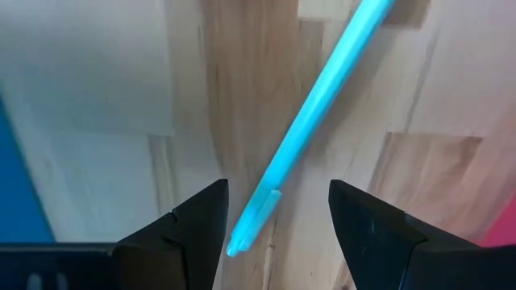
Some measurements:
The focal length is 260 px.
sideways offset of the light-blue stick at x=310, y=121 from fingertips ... Right by 0.9 cm
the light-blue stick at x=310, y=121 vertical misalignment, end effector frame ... Up by 3.1 cm
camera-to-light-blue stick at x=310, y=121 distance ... 10.0 cm
